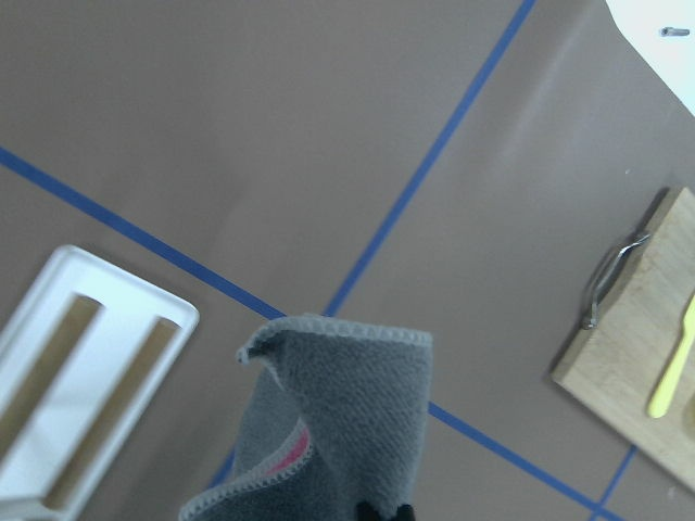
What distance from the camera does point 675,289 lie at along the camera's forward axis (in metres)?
0.530

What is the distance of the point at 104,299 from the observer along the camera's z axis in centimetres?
36.2

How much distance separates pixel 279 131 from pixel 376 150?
0.266 feet

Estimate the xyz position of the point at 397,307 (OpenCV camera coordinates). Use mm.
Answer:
(44, 39, 442)

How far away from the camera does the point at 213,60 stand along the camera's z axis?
1.202ft

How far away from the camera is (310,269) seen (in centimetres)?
41.1

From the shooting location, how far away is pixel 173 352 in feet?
1.254

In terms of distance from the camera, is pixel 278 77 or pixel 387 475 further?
pixel 278 77

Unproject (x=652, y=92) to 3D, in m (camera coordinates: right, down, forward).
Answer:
(0.305, -0.171, 0.504)

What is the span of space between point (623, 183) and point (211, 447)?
1.509 feet

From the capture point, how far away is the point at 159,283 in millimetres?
374

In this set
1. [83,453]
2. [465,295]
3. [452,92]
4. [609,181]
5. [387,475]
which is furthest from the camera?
[609,181]

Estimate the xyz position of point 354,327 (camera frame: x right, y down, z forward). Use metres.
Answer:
(0.002, 0.017, 0.138)

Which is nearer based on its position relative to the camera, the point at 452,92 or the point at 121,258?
the point at 121,258

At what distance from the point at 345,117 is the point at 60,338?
26.7 cm

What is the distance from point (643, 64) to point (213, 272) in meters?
0.457

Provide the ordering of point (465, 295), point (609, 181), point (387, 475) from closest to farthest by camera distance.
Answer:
point (387, 475) < point (465, 295) < point (609, 181)

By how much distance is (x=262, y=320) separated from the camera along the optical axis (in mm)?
403

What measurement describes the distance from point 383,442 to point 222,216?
284 millimetres

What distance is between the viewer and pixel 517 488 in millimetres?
514

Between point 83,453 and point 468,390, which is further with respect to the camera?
point 468,390

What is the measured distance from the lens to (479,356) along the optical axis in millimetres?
477

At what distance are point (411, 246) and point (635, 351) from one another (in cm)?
27.8
